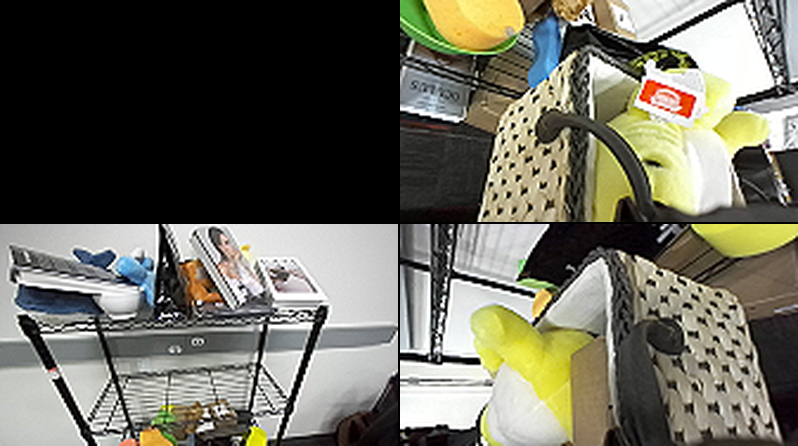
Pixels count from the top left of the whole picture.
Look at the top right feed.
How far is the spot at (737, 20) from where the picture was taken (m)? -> 1.435 metres
